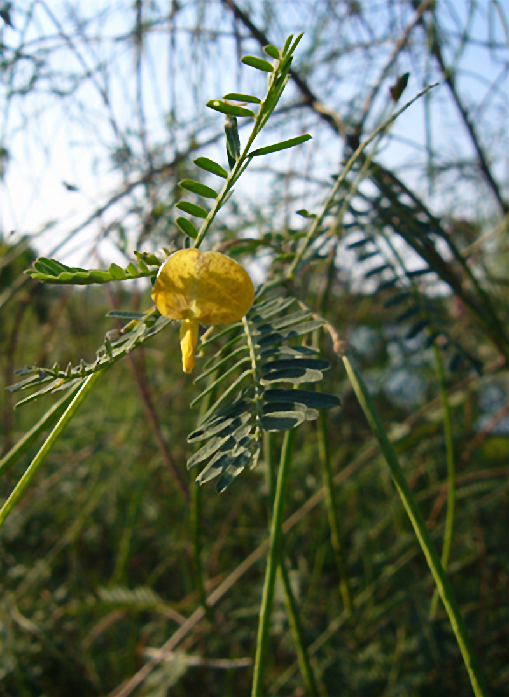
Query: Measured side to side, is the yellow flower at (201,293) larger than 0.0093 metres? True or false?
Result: true
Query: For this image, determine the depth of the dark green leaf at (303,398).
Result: about 0.177 metres
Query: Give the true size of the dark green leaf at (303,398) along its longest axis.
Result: about 0.017 metres
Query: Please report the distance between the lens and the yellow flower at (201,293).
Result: about 0.165 metres
